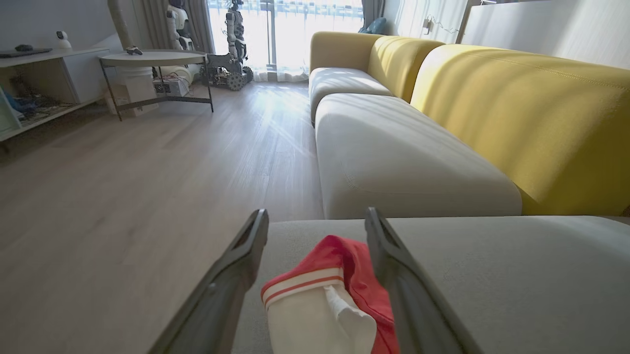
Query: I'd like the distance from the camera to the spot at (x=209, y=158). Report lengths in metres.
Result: 1.42
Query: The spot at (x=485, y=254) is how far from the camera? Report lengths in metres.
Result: 0.43
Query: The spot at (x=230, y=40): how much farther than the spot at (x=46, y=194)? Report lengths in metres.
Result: 1.63
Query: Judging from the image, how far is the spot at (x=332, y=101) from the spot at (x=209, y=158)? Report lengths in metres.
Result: 0.78
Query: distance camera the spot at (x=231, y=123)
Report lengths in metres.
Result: 1.91
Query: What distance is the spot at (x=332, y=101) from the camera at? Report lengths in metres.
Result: 1.34
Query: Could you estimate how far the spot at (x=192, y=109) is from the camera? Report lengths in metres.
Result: 2.17
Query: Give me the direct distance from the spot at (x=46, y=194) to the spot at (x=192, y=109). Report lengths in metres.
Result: 1.30
